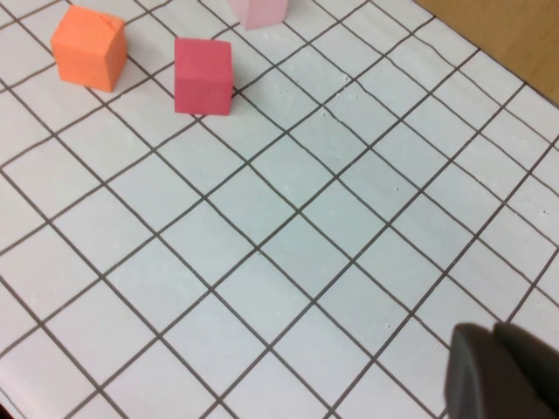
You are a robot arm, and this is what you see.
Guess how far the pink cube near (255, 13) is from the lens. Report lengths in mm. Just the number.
410
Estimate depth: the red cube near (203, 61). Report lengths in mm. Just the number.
351
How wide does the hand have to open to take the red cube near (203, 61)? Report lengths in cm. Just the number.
3.7
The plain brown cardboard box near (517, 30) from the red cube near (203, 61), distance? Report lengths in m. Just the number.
0.253
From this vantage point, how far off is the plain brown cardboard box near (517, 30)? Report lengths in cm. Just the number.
42.2
